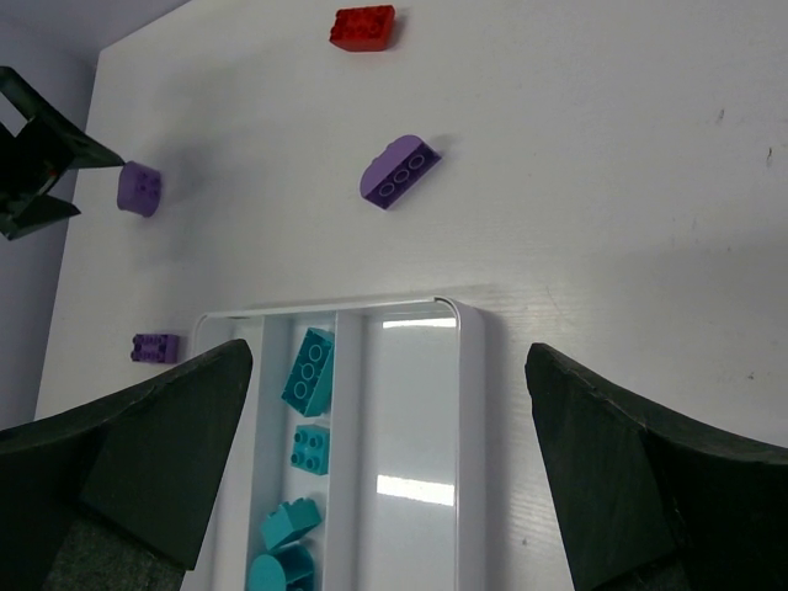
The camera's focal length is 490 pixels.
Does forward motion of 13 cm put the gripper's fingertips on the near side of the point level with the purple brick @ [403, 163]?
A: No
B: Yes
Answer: B
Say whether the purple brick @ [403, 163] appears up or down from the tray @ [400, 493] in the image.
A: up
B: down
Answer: A
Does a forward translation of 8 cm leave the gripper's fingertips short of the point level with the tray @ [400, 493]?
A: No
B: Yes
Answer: A
